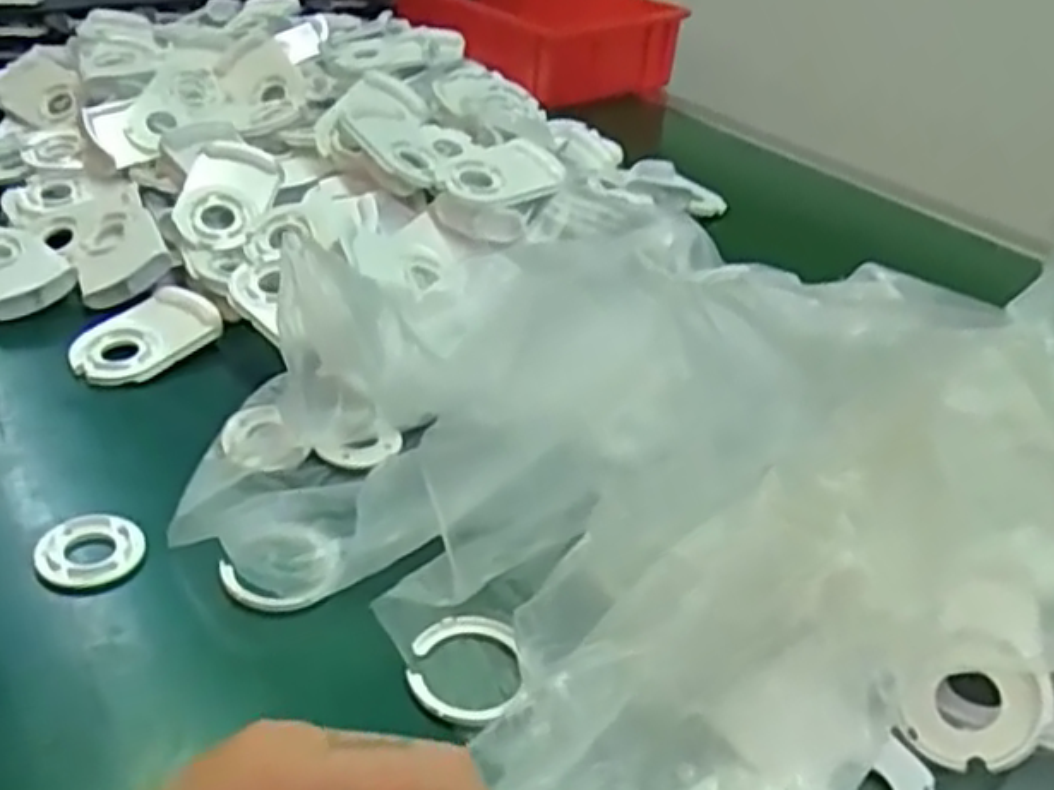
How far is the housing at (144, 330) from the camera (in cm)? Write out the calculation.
Edge pixels: (79, 377), (210, 301)
Physical size ≈ 8.7 cm
Size in pixels = √((210 - 79)² + (377 - 301)²) = 151 px
Focal length ≈ 1060 px
Depth = focal length · physical size / size in pixels = 1060 · 8.7 / 151 = 61.1 cm
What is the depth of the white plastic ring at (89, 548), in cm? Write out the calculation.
Edge pixels: (32, 562), (146, 539)
Physical size ≈ 5.0 cm
Size in pixels = √((146 - 32)² + (562 - 539)²) = 116 px
Depth = focal length · physical size / size in pixels = 1060 · 5.0 / 116 = 45.7 cm
